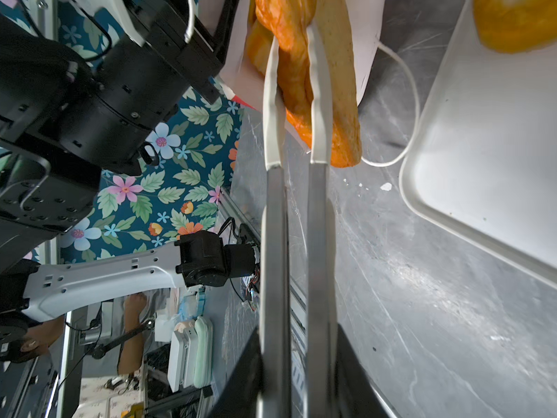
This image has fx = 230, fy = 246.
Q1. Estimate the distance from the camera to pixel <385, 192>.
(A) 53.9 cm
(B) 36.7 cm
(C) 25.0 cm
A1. (C)

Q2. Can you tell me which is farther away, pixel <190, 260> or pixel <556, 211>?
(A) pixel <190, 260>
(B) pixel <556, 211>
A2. (A)

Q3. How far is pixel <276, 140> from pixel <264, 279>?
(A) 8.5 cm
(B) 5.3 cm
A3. (B)

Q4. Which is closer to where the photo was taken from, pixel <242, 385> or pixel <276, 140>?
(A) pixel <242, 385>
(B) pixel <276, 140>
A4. (A)

